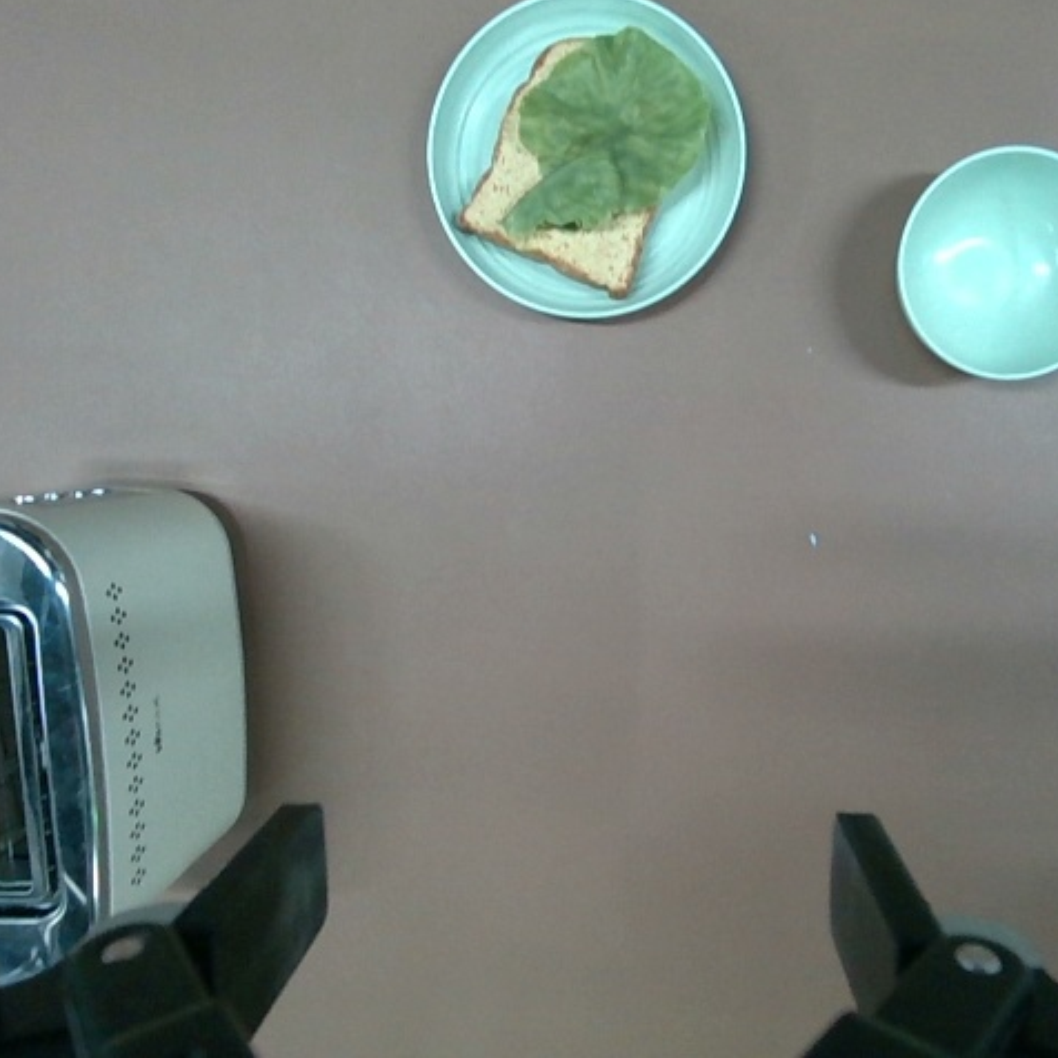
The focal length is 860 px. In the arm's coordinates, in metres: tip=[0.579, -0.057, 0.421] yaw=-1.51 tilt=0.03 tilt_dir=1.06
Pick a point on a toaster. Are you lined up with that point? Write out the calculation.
Toaster: pixel (127, 679)
Going straight down, the gripper lands at: (634, 580)
Error right in the image ≈ -0.267 m
Error up in the image ≈ -0.032 m
Image right, in the arm's axes = (cos(yaw), sin(yaw)) = (cos(-1.51), sin(-1.51)) = (0.061, -0.998)
Image up, in the arm's axes = (-sin(yaw), cos(yaw)) = (0.998, 0.061)
Move = error right × image right + error up × image up = -0.267 × (0.061, -0.998) + (-0.032) × (0.998, 0.061) = (-0.048, 0.265) m
Goal = tip + move = (0.579, -0.057) + (-0.048, 0.265) = (0.531, 0.208) m
Distance to move = √((-0.048)² + 0.265²) = 0.269 m
Lined up (within 0.02 m)? 0.269 ≥ 0.02, so no
